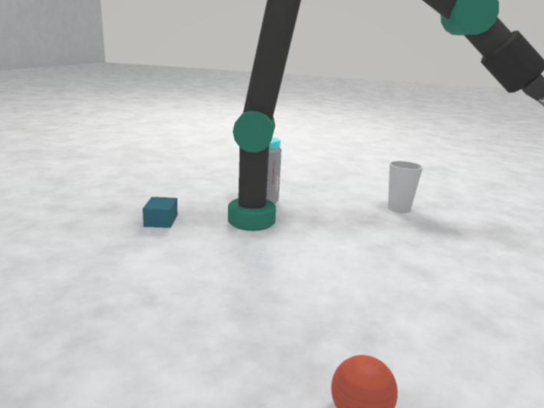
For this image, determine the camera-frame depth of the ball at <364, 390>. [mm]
351
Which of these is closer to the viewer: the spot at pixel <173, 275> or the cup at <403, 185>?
spot at pixel <173, 275>
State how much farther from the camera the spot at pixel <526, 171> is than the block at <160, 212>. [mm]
505
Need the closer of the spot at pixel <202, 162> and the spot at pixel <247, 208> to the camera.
spot at pixel <247, 208>
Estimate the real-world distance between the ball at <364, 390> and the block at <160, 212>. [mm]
487
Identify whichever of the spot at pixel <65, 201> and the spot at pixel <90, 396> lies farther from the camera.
spot at pixel <65, 201>
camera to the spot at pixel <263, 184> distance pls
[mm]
748
